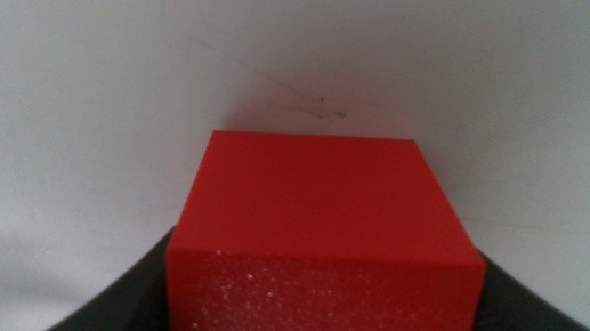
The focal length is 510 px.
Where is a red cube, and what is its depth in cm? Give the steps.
Position in the image: (323, 228)
Edge pixels: (174, 231), (465, 231)
Apparent size = 465 - 174 = 291 px
True size: about 4.8 cm
Depth = focal length * true size / apparent size = 510 * 4.8 / 291 = 8.4 cm
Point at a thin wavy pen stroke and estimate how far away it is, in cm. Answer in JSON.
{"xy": [308, 106], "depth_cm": 11.5}
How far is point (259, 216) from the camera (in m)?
0.086
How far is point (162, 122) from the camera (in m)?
0.118
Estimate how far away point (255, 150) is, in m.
0.110
